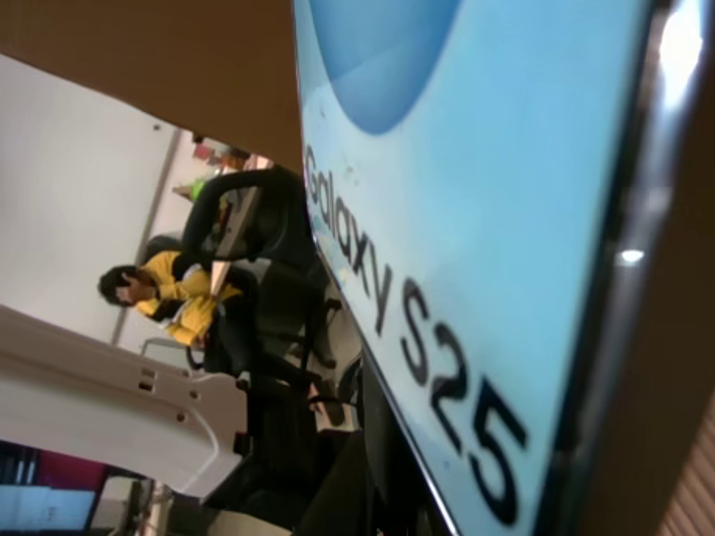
Estimate how far from the lens pixel (x=159, y=70) is. Measure in feet. Roughly is fine.

2

Find the real distance, not the image one, between pixel (x=159, y=70) and pixel (x=167, y=237). Measure in feet. Roughly is fine.

6

Please compare pixel (x=278, y=139) and pixel (x=81, y=240) and say which is nearer to the camera.

pixel (x=278, y=139)

Which is the closer of the two, pixel (x=167, y=237) or pixel (x=97, y=98)?

pixel (x=97, y=98)

